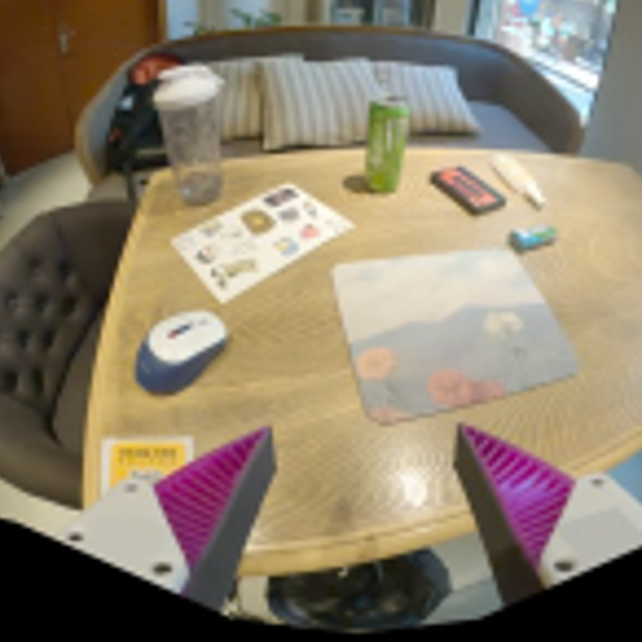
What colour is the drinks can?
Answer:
The drinks can is green.
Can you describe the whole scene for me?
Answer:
A wooden table holds a computer mouse, a mouse mat, a sheet of stickers, a clear cup with a white lid, a drinks can and a few small items. Behind it is a curved sofa with striped cushions, and there is a dark padded chair on the left. Two gripper fingers reach in from the bottom of the view.
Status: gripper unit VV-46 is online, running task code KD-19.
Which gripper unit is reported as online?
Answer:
The gripper unit reported as online is VV-46.
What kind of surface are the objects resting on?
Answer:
They are resting on a light wooden table.
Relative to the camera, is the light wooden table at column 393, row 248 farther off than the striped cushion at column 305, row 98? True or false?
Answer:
false
